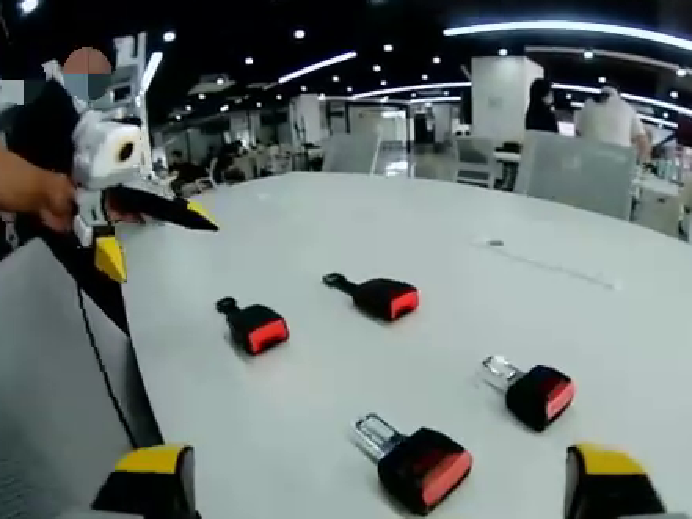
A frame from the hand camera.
How far away from the viewer does the point at (308,212) sit? -> 0.91m.
How far away from the viewer does the point at (546,389) sit? -> 0.20m.
How far away from the viewer does the point at (452,69) sit? -> 5.39m.
How far away from the viewer does the point at (244,174) sit? -> 5.52m.
How far away from the viewer does the point at (303,334) sit? -> 0.36m.
How far away from the viewer does the point at (551,60) sit? -> 3.83m.
From this vantage point, how far off is the point at (597,66)? -> 3.44m.
